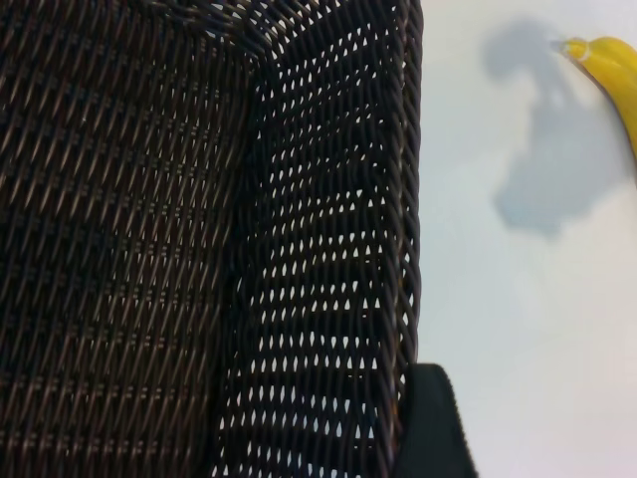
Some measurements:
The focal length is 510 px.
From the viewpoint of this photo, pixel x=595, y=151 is 435 mm away.
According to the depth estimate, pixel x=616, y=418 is 385 mm from the camera.
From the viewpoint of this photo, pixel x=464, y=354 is 333 mm away.
